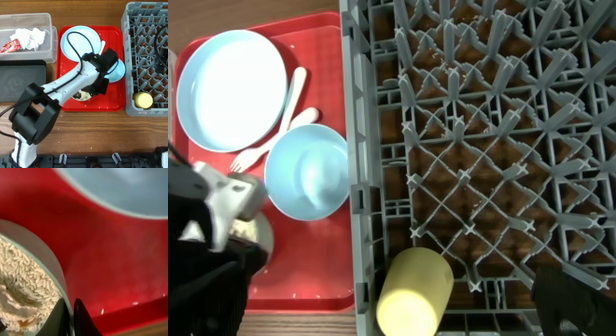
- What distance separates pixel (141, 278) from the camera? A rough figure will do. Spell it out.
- Fourteen centimetres.
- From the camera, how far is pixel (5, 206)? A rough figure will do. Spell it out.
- Ten centimetres.
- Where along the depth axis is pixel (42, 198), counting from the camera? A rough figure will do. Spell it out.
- Ten centimetres.
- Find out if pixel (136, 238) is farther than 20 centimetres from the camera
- No.
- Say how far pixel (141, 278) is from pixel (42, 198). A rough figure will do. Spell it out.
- Eleven centimetres.
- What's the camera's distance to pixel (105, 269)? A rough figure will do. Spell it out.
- Fourteen centimetres.
